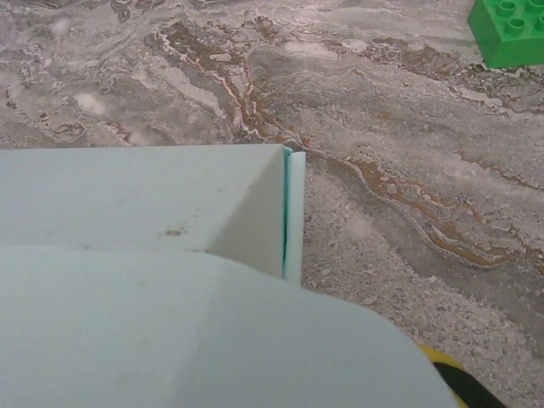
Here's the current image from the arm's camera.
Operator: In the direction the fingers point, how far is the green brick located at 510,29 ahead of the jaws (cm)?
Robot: 14 centimeters
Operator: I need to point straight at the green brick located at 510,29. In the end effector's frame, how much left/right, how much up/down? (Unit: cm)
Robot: right: 13 centimeters, up: 8 centimeters
